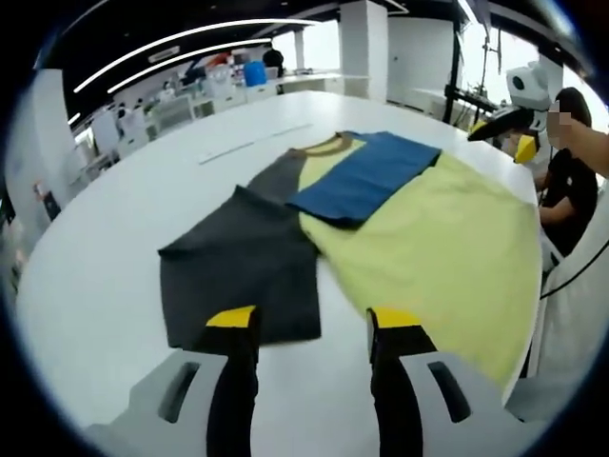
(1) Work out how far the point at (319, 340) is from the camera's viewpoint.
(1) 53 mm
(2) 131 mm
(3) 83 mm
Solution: 2
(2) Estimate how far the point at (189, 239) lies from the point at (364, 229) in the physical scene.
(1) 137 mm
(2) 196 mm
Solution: 2
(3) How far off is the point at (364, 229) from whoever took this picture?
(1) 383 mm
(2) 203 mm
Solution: 2
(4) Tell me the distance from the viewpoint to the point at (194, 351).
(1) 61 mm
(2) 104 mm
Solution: 1
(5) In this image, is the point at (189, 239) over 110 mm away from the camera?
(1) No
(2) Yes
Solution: 2
